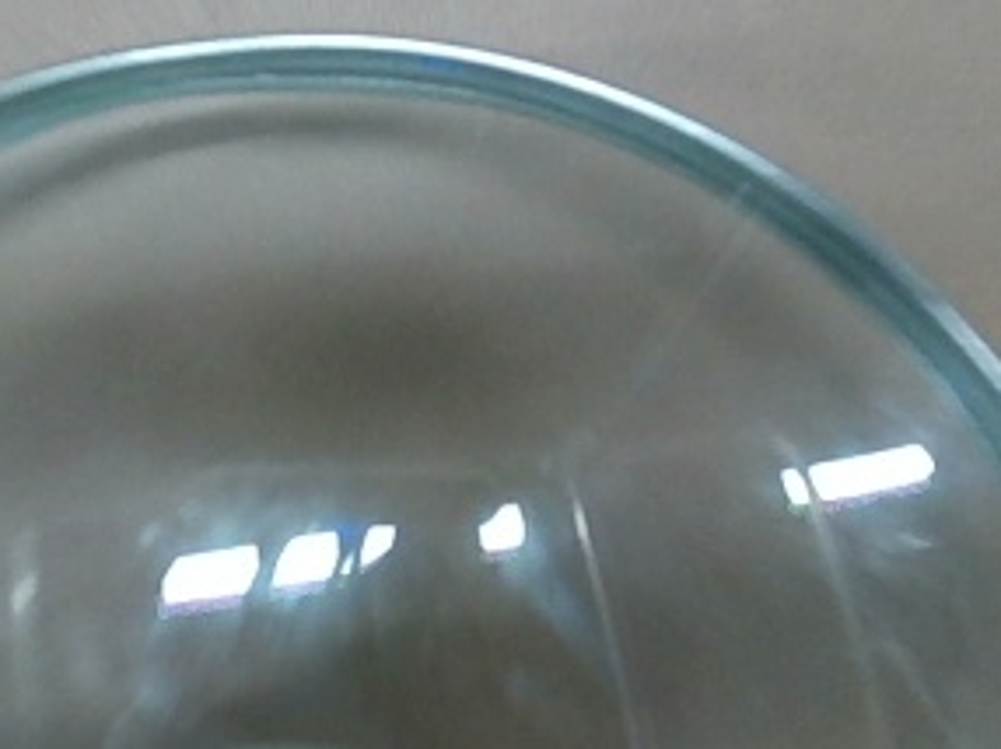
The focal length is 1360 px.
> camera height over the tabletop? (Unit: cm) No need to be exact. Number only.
22
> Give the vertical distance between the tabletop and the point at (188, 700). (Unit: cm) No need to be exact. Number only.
2
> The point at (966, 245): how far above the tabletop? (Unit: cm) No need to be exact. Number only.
0
